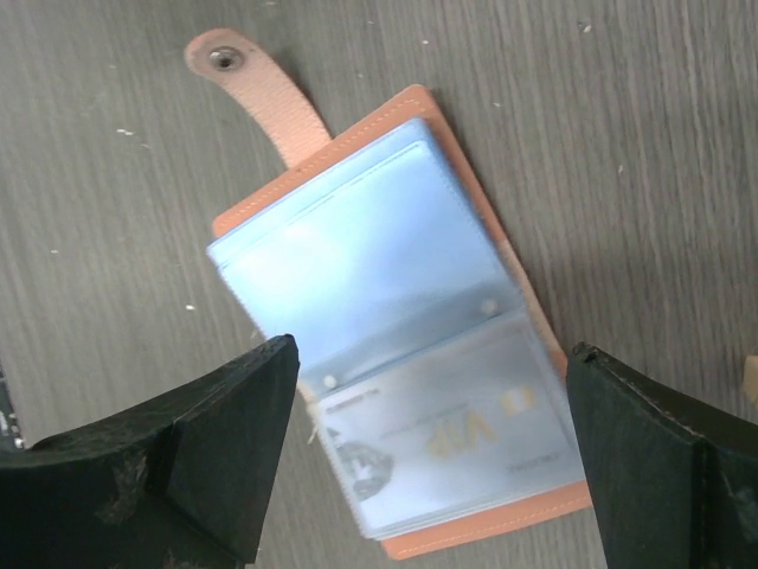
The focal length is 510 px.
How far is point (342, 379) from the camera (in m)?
0.20
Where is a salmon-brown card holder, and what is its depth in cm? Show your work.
Location: (293, 230)
Endpoints: (252, 42), (508, 531)
Size in pixels = √((508 − 252)² + (531 − 42)²) = 552 px
Physical size ≈ 19.9 cm
Distance = focal length × physical size / size in pixels = 510 × 19.9 / 552 = 18.4 cm
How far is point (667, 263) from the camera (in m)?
0.17
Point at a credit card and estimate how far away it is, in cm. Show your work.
Location: (447, 432)
Endpoints: (416, 355), (484, 509)
Size in pixels = √((484 − 416)² + (509 − 355)²) = 168 px
Physical size ≈ 6.0 cm
Distance = focal length × physical size / size in pixels = 510 × 6.0 / 168 = 18.2 cm
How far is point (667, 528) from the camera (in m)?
0.09
